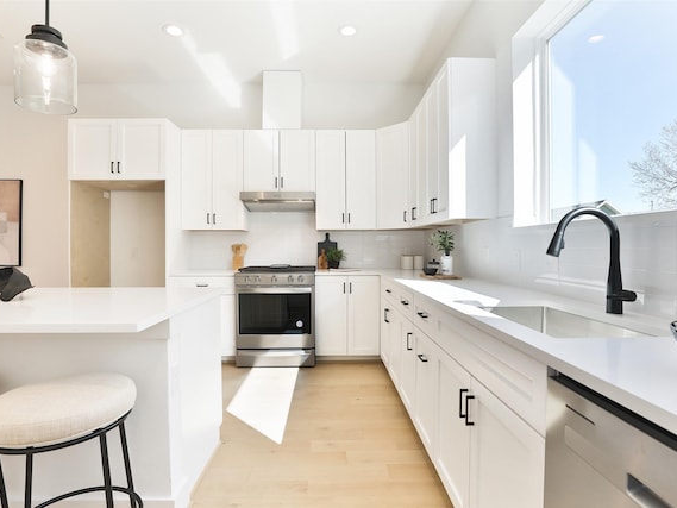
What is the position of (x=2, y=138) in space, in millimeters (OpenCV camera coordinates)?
(-3740, -1287, 3890)

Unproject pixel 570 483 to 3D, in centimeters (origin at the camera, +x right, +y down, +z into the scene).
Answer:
(47, 46, 71)

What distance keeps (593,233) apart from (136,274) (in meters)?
4.17

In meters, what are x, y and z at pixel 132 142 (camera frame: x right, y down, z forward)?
(-1.96, -1.06, 3.32)

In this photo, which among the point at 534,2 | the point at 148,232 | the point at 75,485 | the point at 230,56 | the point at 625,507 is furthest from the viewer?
the point at 148,232

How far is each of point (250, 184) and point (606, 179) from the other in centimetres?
290

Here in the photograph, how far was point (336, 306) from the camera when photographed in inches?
134

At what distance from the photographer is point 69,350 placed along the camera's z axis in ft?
4.47

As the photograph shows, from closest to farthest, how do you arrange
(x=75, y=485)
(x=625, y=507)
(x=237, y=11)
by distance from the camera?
(x=625, y=507), (x=75, y=485), (x=237, y=11)

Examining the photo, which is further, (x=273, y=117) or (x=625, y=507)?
(x=273, y=117)

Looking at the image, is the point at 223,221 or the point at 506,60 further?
the point at 223,221

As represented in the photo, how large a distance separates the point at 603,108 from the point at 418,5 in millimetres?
1705

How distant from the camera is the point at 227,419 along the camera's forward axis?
7.56ft

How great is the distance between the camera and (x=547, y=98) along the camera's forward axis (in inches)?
78.9

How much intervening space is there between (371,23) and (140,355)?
2.90 metres

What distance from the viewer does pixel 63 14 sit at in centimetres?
275

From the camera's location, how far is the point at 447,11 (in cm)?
270

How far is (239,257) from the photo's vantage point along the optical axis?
12.5ft

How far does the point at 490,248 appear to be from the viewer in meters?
2.41

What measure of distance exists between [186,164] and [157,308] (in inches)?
104

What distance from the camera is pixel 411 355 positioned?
2149 millimetres

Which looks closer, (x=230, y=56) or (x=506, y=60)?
(x=506, y=60)

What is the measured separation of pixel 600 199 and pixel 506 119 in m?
0.81
